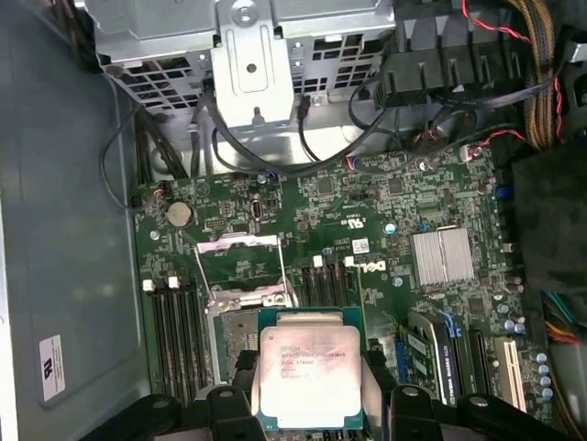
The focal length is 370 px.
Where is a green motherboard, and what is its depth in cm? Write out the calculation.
Location: (406, 247)
Opposite edges: (143, 296), (518, 286)
Size in pixels = √((518 − 143)² + (296 − 286)²) = 375 px
Physical size ≈ 30.3 cm
Distance = focal length × physical size / size in pixels = 370 × 30.3 / 375 = 29.9 cm
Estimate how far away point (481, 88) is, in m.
0.24
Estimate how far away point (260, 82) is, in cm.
22.6
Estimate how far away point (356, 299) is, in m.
0.29
